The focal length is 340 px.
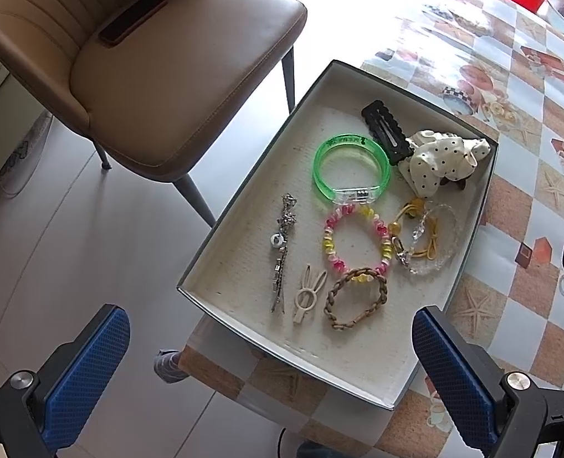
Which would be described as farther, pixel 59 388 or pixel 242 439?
pixel 242 439

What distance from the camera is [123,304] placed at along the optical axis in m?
0.890

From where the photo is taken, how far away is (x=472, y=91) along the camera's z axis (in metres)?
0.378

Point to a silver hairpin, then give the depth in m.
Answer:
(282, 252), 0.310 m

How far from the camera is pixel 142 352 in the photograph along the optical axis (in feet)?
2.797

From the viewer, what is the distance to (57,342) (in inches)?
33.69

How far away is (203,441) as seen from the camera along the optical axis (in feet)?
2.560

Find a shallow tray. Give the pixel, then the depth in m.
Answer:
(250, 196), 0.327 m

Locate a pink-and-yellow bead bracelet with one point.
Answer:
(358, 240)

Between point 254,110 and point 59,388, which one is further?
point 254,110

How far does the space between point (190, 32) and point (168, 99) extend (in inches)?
6.98

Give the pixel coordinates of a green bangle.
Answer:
(350, 169)

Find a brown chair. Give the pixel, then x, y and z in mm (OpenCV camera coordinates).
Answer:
(193, 57), at (-163, -314, 558)

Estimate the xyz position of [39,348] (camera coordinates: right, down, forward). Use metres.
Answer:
(-0.770, 0.397, 0.849)

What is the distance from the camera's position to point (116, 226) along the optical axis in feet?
3.132

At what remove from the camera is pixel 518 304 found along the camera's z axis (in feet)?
0.980

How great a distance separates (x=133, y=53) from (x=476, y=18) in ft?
2.117

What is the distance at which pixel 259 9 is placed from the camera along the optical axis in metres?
0.601

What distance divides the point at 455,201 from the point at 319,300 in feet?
0.584

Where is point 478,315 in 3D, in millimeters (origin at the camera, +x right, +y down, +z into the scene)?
(199, 90, 299)

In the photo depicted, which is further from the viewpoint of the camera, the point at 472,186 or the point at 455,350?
the point at 472,186

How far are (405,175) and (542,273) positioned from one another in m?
0.205

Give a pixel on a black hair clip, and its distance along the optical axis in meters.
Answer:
[388, 133], 0.340 meters
